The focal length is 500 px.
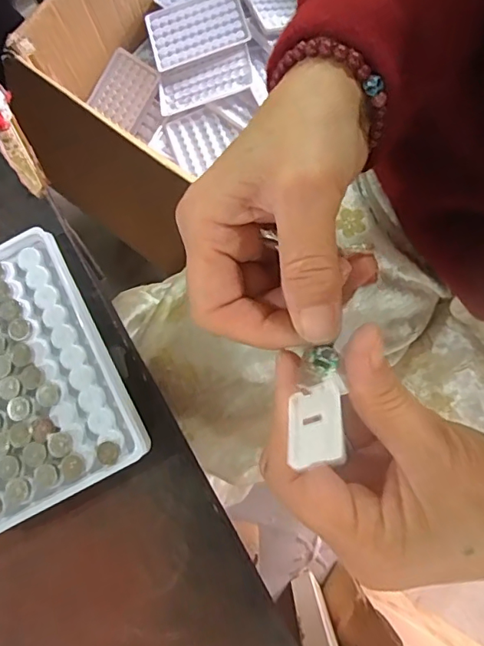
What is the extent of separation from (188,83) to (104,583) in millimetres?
595

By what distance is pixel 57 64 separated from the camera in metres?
0.58

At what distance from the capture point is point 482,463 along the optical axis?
189mm

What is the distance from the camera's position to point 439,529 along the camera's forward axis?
184mm

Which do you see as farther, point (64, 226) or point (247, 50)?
point (247, 50)

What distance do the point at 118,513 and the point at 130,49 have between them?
0.69 m

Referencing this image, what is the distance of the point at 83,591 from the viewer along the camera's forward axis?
0.26 m

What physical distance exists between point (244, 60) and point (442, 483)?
59.8 cm

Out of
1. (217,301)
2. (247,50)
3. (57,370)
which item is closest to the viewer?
(217,301)

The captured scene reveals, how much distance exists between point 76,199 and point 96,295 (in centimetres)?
44.2

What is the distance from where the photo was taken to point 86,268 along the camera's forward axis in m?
0.28

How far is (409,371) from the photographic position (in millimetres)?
375

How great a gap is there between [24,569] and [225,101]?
1.863ft

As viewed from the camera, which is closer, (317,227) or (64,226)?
(317,227)

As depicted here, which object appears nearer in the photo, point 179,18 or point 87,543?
point 87,543

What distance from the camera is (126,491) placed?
25.9 cm

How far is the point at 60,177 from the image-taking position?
0.63 metres

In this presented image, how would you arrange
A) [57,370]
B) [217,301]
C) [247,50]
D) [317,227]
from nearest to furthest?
[317,227], [217,301], [57,370], [247,50]

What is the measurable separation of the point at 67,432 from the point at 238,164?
0.503 ft

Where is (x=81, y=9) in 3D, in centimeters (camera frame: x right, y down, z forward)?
(-19.7, -38.6, 56.9)

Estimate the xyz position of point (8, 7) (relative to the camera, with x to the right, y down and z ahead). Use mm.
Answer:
(-320, -433, 626)

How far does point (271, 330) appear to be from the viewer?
0.19m

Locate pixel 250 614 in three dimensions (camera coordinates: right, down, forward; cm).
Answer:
(0.3, 13.8, 25.5)
